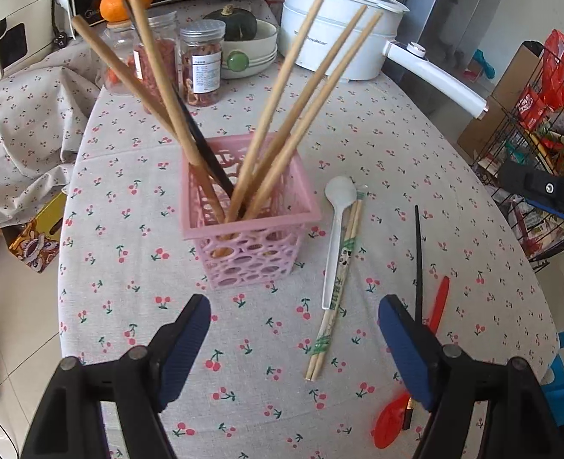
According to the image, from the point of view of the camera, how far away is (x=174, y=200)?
0.251 metres

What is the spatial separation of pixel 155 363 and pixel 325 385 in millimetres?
160

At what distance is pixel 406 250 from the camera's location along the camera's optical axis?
0.257m

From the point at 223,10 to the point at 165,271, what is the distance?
0.396m

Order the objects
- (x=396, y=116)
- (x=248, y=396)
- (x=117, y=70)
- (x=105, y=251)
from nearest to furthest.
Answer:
1. (x=117, y=70)
2. (x=248, y=396)
3. (x=105, y=251)
4. (x=396, y=116)

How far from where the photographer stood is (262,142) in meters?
0.149

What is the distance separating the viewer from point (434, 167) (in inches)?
13.37

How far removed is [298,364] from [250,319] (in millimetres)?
53

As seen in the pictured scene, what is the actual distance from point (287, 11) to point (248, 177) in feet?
1.286

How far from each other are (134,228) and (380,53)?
46.5 centimetres

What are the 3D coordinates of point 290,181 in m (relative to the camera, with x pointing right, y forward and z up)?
(0.006, 0.171, 0.031)

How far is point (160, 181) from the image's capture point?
0.259 m

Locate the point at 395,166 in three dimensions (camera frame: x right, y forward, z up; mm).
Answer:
(152, 325, 86)

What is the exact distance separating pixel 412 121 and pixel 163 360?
18.93 inches

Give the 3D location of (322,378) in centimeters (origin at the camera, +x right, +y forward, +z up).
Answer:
(3.1, 18.4, -11.9)

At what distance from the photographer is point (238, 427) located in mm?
155

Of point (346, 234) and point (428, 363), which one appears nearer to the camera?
point (428, 363)

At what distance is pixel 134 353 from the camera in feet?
0.220

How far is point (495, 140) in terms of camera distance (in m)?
0.445

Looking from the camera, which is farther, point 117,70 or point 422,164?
point 422,164

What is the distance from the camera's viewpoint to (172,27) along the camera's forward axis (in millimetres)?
224

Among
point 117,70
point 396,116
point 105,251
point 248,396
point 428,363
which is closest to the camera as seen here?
point 428,363
